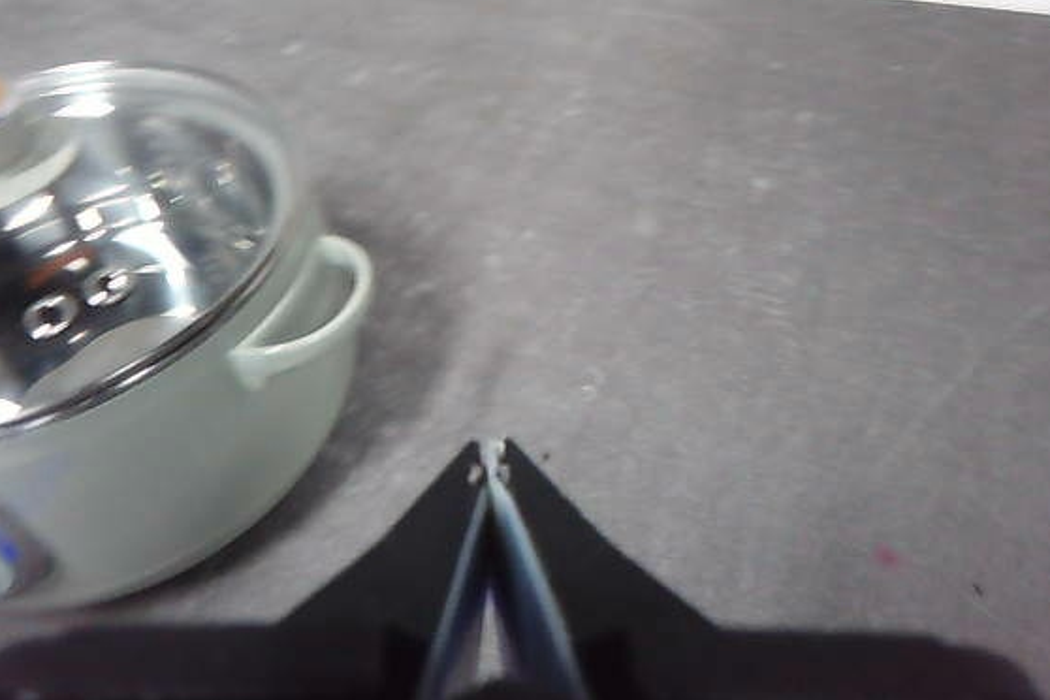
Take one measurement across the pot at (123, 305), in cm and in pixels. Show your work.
Actual size ≈ 25.6 cm
Opposite edges: (123, 64), (123, 591)
Size in the image = 591 − 64 = 527 px
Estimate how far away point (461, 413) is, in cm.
44.6
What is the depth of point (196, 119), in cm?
43.4
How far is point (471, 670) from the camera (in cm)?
11.3
